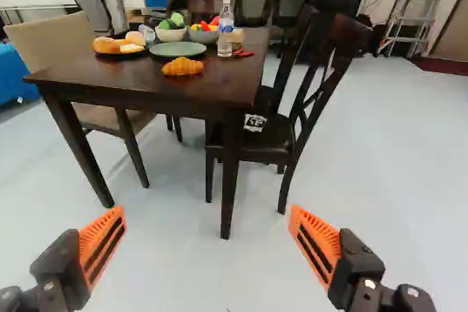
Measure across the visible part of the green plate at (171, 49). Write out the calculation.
True size ≈ 24.9 cm
Endpoints: (149, 49), (206, 49)
Size in pixels = 206 - 149 = 57 px
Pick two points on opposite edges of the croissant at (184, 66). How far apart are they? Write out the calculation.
True size ≈ 13.3 cm
Endpoints: (164, 66), (203, 66)
Size in pixels = 203 - 164 = 39 px
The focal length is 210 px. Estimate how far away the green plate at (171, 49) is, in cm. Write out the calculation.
Distance = focal length * true size / size in pixels = 210 * 24.9 / 57 = 91.7 cm
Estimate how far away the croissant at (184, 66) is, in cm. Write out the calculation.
Distance = focal length * true size / size in pixels = 210 * 13.3 / 39 = 71.6 cm
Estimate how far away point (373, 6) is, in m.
3.24
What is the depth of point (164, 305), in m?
0.81
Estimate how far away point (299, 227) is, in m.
0.16
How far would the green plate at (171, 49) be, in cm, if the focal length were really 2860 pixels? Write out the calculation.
Distance = focal length * true size / size in pixels = 2860 * 24.9 / 57 = 1249.4 cm
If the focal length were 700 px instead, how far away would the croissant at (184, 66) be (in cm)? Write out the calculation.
Distance = focal length * true size / size in pixels = 700 * 13.3 / 39 = 238.7 cm
